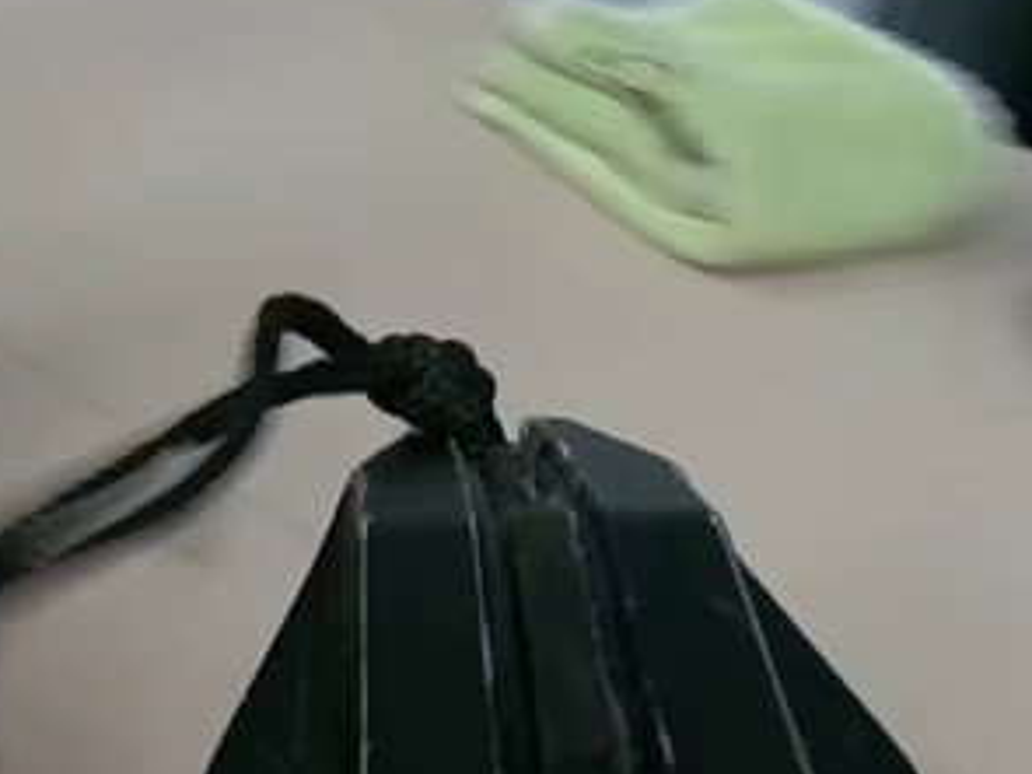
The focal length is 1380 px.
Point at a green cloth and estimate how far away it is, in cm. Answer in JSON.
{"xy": [743, 124], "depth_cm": 41.6}
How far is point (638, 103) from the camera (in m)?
0.432
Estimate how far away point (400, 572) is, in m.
0.072
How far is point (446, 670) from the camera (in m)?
0.066
